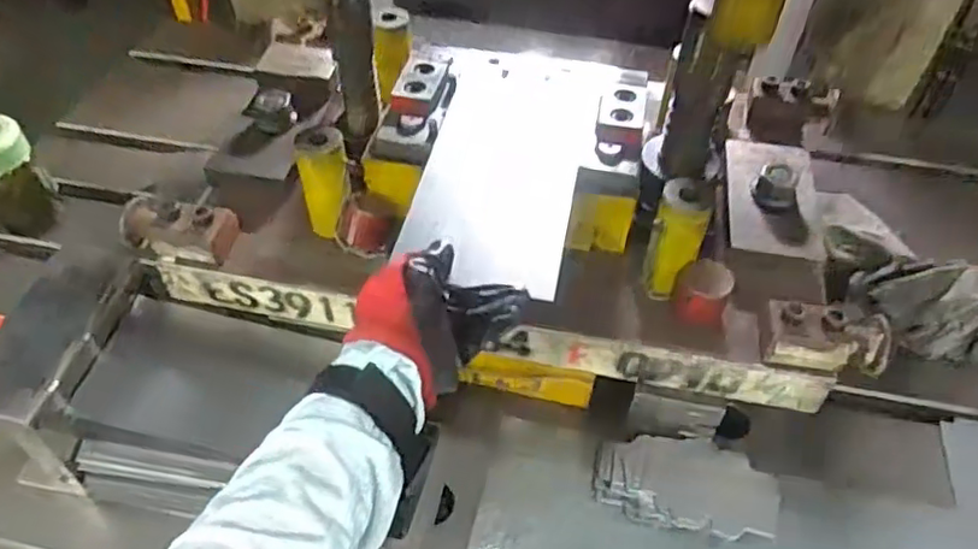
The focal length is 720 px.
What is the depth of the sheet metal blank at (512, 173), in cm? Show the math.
Edge pixels: (529, 56), (471, 285)
Real size ≈ 19.7 cm
Apparent size = √((529 - 471)² + (285 - 56)²) = 236 px
Distance from the camera = focal length · real size / apparent size = 720 · 19.7 / 236 = 60.1 cm
